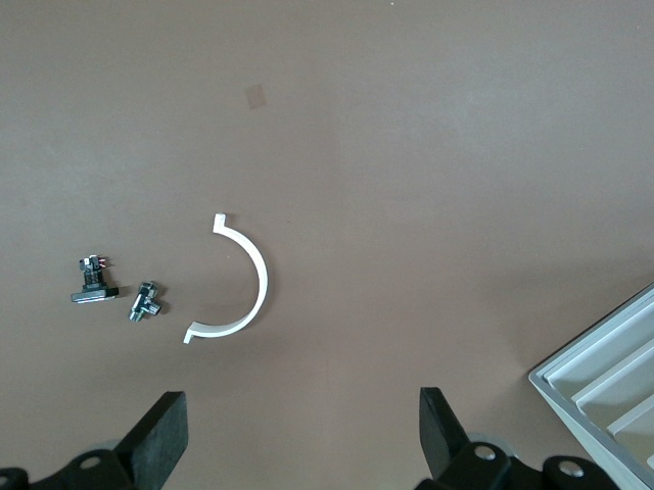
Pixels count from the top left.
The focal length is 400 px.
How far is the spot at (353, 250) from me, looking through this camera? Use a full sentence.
From the look of it, the spot at (353, 250) is 0.567 meters from the camera.
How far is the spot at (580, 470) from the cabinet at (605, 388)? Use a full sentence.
The straight-line distance between the spot at (580, 470) and the cabinet at (605, 388) is 0.514 meters.
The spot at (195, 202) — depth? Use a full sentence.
From the look of it, the spot at (195, 202) is 0.559 meters from the camera.
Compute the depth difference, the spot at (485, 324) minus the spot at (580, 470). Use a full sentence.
The spot at (485, 324) is more remote from the camera than the spot at (580, 470) by 0.489 meters.
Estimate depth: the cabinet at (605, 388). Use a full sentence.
The cabinet at (605, 388) sits 0.499 meters from the camera.
